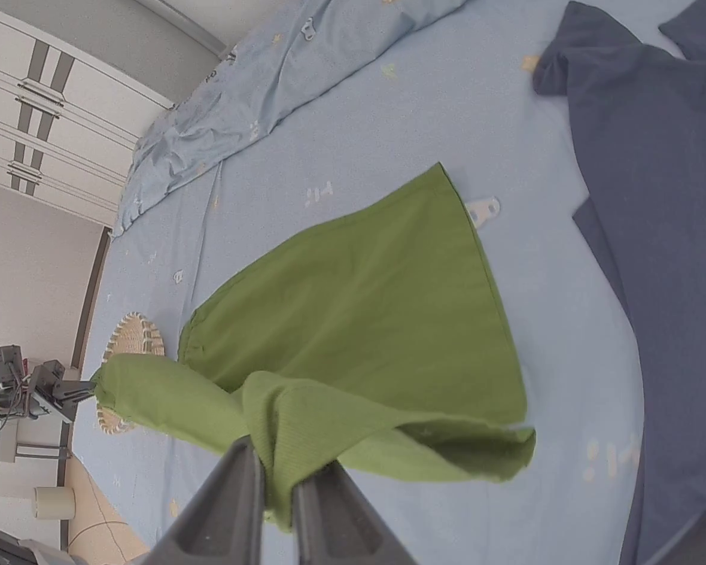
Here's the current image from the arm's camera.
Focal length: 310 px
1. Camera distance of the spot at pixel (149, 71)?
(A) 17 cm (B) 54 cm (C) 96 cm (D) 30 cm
(C)
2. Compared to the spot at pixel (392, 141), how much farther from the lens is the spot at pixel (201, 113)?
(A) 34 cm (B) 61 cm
(A)
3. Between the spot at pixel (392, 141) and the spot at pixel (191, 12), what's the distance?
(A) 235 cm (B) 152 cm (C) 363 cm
(B)
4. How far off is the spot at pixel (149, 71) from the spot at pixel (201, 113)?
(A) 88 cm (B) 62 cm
(B)
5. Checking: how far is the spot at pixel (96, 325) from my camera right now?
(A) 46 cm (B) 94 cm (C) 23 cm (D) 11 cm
(B)
